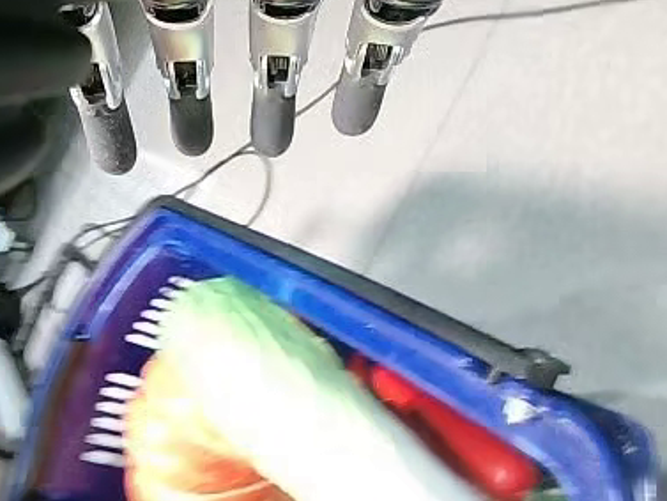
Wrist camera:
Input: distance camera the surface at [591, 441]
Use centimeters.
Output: 23.5
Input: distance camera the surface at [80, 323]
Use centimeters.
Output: 50.3
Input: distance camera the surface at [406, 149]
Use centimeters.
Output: 81.4
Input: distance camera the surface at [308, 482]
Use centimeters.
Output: 33.0
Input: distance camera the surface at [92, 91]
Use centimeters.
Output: 13.3
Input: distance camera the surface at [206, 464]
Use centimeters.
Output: 44.4
